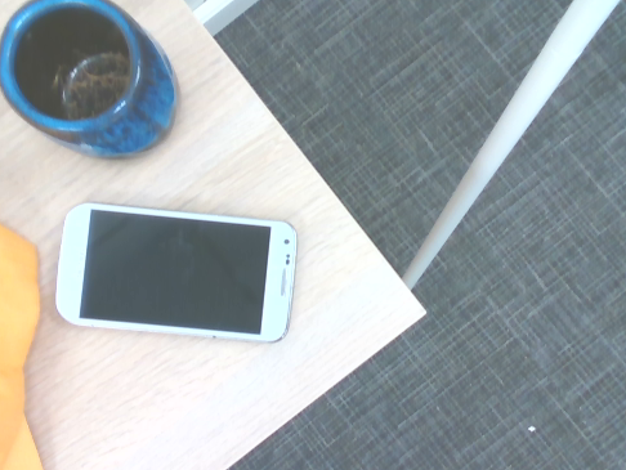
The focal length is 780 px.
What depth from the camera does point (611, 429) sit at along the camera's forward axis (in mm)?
1116

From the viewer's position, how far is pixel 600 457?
1.114 m

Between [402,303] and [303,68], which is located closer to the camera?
[402,303]

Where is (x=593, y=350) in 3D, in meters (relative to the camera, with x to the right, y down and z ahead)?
(0.403, 0.167, 1.124)

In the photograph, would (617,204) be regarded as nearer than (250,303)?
No

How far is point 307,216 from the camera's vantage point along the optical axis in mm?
438

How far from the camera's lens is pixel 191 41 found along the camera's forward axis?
17.53 inches

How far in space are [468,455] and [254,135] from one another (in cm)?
81.3

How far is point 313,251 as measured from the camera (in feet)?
1.432

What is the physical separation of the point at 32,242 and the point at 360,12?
0.840 meters

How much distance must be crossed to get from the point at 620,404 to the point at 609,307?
0.140 metres

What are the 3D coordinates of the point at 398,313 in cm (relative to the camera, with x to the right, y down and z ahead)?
(4.8, 4.4, 43.5)

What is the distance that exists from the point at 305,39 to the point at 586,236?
504 mm

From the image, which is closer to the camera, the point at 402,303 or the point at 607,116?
the point at 402,303

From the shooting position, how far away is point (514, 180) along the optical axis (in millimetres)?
1142

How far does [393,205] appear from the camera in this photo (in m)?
1.155

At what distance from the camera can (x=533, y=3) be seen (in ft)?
3.836

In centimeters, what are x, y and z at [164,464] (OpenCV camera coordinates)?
(-8.2, 12.6, 43.1)

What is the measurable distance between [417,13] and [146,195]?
832 mm

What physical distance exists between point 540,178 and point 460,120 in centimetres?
14.4

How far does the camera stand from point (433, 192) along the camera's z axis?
115.5 cm
